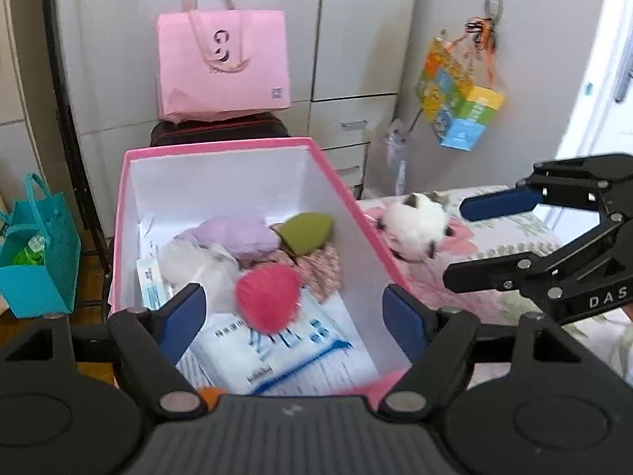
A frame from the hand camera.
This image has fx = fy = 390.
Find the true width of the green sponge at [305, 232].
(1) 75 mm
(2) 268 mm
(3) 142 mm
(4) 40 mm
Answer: (4)
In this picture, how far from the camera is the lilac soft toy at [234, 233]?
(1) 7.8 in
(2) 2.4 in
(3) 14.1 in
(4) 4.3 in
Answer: (3)
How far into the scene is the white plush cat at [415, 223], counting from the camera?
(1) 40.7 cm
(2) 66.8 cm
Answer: (1)
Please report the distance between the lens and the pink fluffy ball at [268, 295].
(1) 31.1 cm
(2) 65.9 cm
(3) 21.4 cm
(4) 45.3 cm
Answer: (1)
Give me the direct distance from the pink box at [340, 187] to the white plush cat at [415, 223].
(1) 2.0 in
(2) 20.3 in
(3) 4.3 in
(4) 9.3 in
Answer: (3)
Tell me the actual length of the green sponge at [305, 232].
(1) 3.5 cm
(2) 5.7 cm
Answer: (2)
